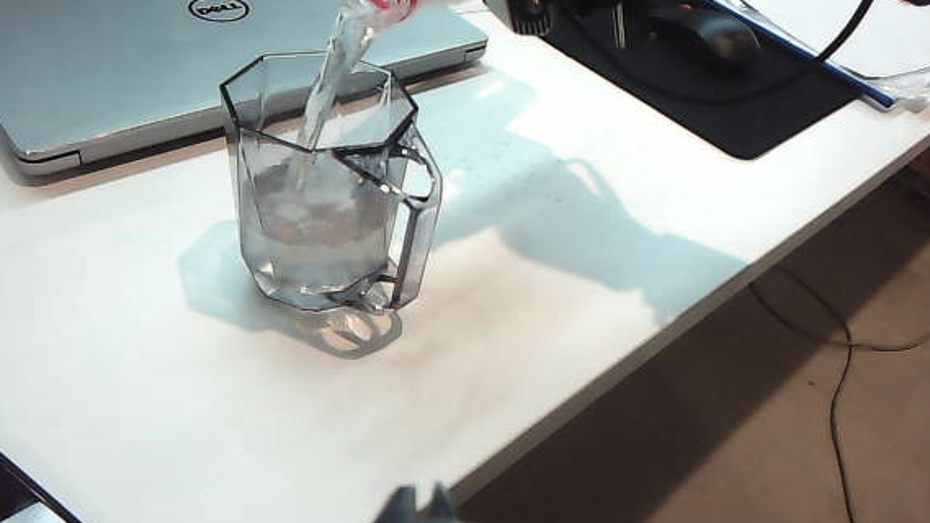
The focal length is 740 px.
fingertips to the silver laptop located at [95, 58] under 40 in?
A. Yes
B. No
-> A
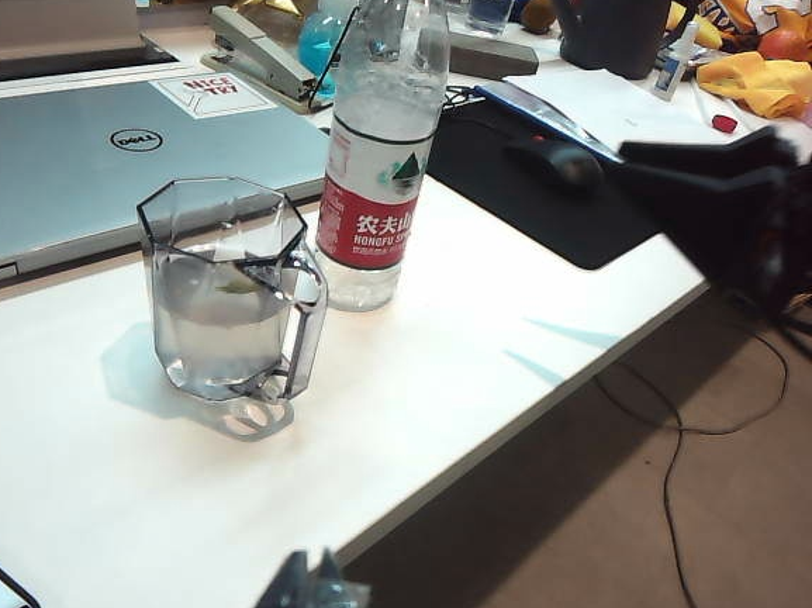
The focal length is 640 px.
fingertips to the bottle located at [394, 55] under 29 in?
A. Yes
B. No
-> A
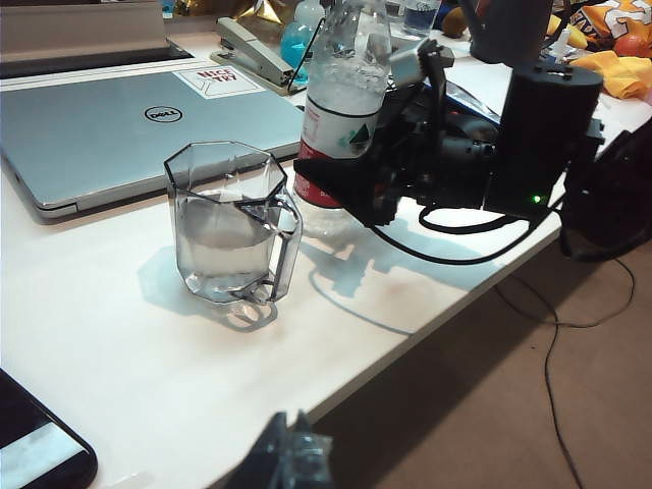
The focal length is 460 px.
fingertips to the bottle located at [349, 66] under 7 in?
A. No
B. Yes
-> A
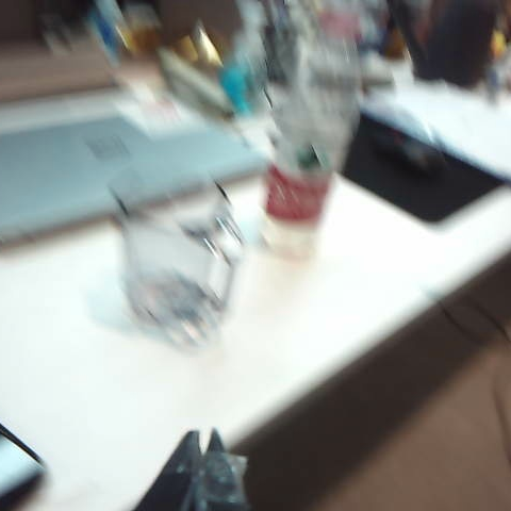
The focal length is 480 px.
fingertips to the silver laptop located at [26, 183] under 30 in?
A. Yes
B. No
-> A
